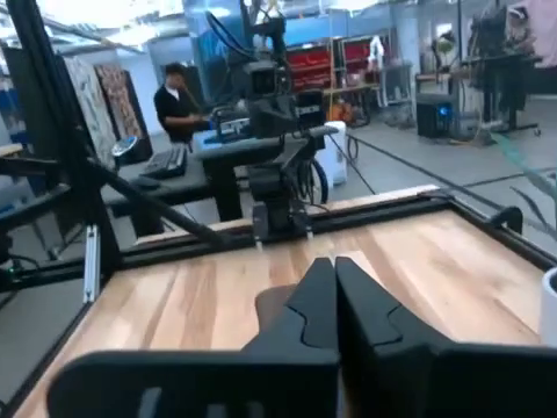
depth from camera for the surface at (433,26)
~4.83 meters
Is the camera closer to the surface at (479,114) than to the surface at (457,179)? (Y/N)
N
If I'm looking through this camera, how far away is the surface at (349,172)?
~4.04 meters
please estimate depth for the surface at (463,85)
~4.78 meters
